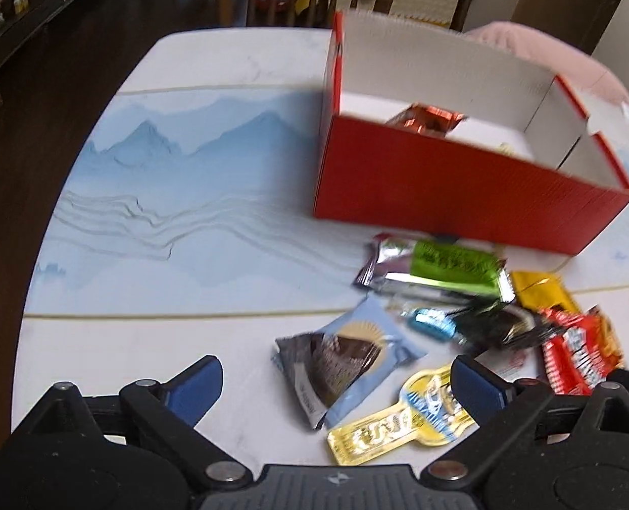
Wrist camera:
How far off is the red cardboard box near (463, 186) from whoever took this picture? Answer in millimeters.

261 millimeters

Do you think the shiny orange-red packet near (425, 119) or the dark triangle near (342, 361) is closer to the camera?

The dark triangle

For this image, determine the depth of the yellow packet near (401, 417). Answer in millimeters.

216 millimeters

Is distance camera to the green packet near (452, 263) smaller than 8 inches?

No

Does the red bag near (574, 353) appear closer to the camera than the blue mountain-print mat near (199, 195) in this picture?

Yes

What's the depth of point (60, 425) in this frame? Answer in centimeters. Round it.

7 centimeters

